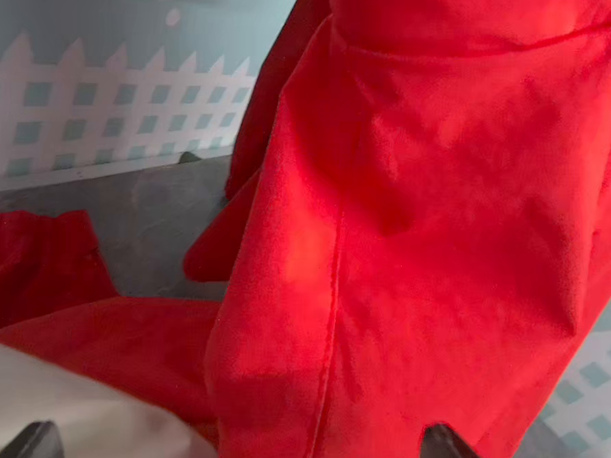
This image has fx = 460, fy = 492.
Where along the depth axis is the spot at (x=141, y=48), counting from the camera?
=> approx. 0.525 metres
please estimate depth for the spot at (x=457, y=160)
=> approx. 0.121 metres
From this vantage point, how far off is the spot at (x=484, y=1)?
=> approx. 0.100 metres
At what distance from the camera does the spot at (x=1, y=439) appear?
=> approx. 0.127 metres
Give me the depth of the spot at (x=121, y=179).
=> approx. 0.579 metres
distance from the spot at (x=457, y=160) to the spot at (x=141, y=48)?
=> approx. 0.507 metres
